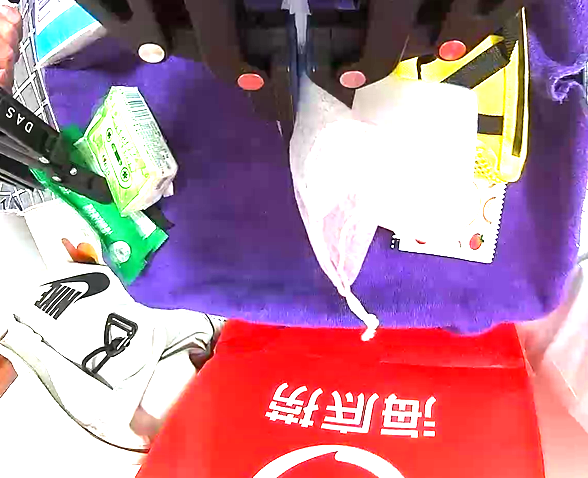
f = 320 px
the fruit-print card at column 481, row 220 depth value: 16 cm.
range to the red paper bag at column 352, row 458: 13 cm.
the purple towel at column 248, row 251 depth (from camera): 23 cm.
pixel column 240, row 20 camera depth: 6 cm.
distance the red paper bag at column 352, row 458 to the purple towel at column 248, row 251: 16 cm.
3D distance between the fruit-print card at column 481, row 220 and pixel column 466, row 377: 10 cm.
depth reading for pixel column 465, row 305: 17 cm.
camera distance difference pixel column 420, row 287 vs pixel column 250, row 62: 11 cm.
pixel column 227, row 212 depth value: 22 cm.
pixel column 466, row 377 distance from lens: 16 cm.
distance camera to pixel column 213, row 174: 21 cm.
